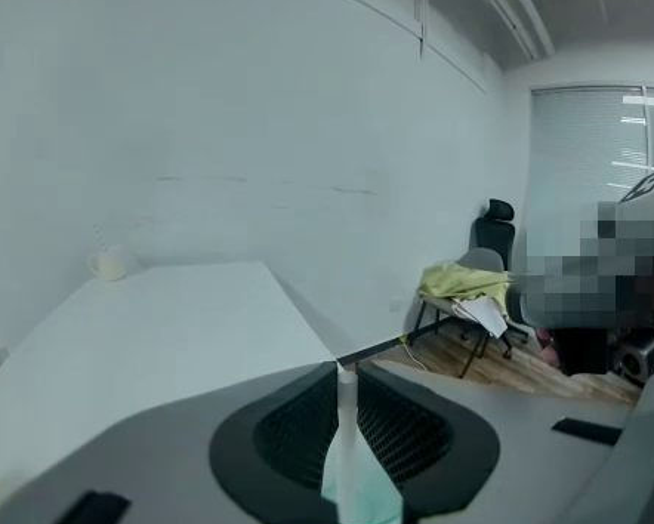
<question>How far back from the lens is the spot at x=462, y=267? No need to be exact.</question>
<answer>About 144 centimetres</answer>
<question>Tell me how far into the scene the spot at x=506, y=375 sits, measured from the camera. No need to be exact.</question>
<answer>About 118 centimetres</answer>
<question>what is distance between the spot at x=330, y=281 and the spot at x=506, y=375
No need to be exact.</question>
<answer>About 139 centimetres</answer>
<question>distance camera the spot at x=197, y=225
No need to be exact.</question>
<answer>About 77 centimetres</answer>
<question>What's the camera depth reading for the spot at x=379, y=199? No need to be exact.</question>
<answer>About 113 centimetres</answer>
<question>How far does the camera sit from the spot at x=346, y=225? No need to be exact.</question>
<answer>About 108 centimetres</answer>
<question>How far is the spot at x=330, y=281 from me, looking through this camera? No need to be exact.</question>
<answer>About 112 centimetres</answer>
